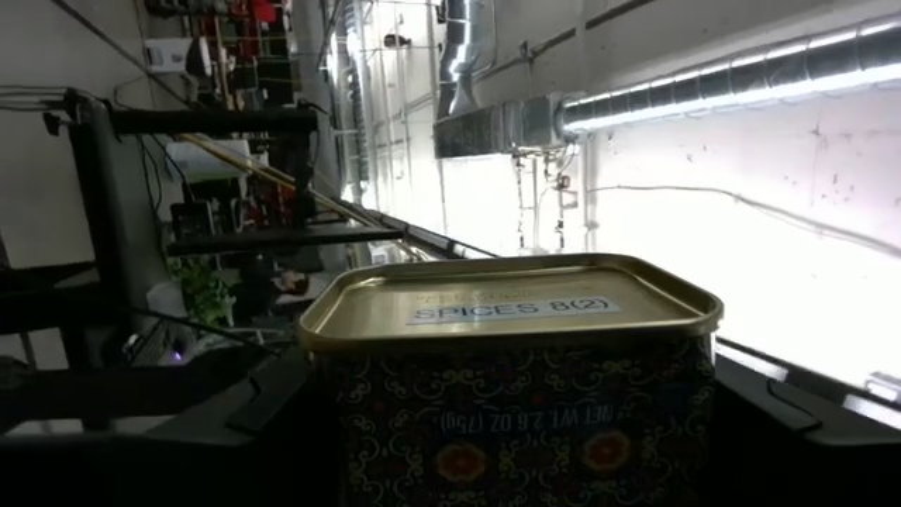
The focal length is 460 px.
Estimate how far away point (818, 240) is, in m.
1.780
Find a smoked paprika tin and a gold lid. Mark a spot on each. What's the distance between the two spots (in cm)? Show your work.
Smoked paprika tin: at (514, 368), depth ≈ 6.8 cm
Gold lid: at (396, 304), depth ≈ 8.8 cm
Difference across the image ≈ 2.1 cm
Depth difference = 8.8 - 6.8 = 2.0 cm
Straight-line distance = sqrt(difference across the image^2 + depth difference^2) = sqrt(2.1^2 + 2.0^2) = 2.9 cm
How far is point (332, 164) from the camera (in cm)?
601.4
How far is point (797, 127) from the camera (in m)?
1.807
